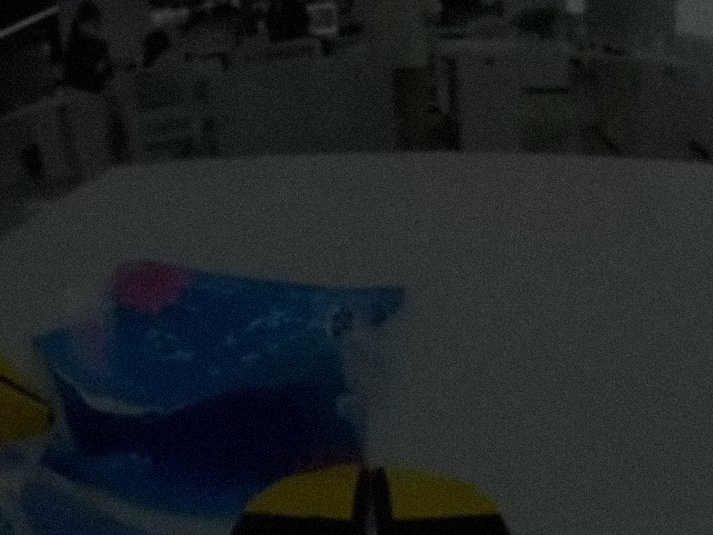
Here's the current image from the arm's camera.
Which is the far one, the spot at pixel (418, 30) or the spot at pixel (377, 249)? The spot at pixel (418, 30) sits farther back.
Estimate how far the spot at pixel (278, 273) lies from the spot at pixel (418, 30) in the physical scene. approx 2.32 m
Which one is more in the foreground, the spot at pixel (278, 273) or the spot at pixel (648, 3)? It looks like the spot at pixel (278, 273) is nearer.
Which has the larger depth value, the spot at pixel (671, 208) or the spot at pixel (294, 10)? The spot at pixel (294, 10) sits farther back.
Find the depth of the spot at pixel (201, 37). I'd estimate 3.15 m.
